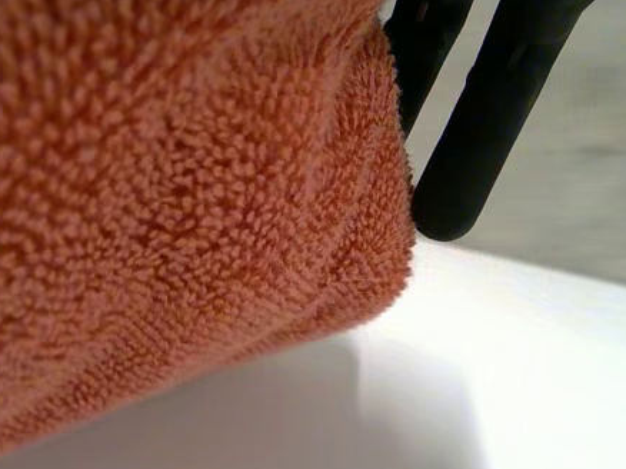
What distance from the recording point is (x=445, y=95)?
49.6 cm

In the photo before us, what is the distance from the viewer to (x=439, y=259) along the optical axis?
0.448 m

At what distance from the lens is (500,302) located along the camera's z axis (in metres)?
0.378

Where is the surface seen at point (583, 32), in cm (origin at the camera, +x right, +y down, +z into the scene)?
(22.0, -16.5, 46.9)

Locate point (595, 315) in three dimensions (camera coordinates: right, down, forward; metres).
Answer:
(0.190, 0.054, 0.394)

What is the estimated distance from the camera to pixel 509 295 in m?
0.396

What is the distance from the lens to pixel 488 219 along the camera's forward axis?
0.516m

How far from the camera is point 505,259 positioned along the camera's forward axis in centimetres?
50.3

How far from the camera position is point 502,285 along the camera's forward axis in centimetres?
41.7

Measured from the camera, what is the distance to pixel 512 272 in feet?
1.512

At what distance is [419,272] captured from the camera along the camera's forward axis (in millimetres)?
403

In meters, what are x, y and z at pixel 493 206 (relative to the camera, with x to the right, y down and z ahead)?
(0.160, -0.025, 0.512)
